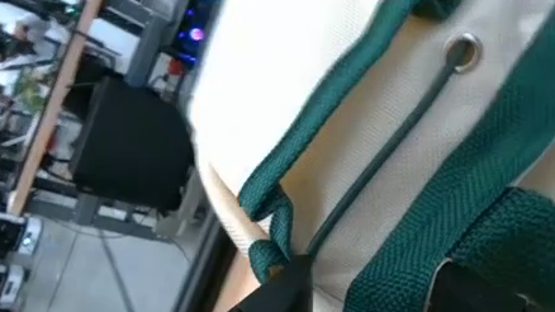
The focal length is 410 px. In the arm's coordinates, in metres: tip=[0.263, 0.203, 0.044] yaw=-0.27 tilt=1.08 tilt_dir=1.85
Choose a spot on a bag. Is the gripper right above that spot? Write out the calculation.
Bag: at (423, 100)
Going straight down, the gripper lands at: (362, 267)
Error right in the picture ~ 0.023 m
Error up in the picture ~ 0.046 m
Picture right, in the arm's axes = (cos(yaw), sin(yaw)) = (cos(-0.27), sin(-0.27)) = (0.964, -0.267)
Picture up, in the arm's axes = (-sin(yaw), cos(yaw)) = (0.267, 0.964)
Move = error right * picture right + error up * picture up = 0.023 * (0.964, -0.267) + 0.046 * (0.267, 0.964) = (0.034, 0.038) m
Goal = tip + move = (0.263, 0.203) + (0.034, 0.038) = (0.297, 0.241) m
Length of the move = sqrt(0.034**2 + 0.038**2) = 0.051 m
Lined up (within 0.02 m)? 0.051 >= 0.02, so no
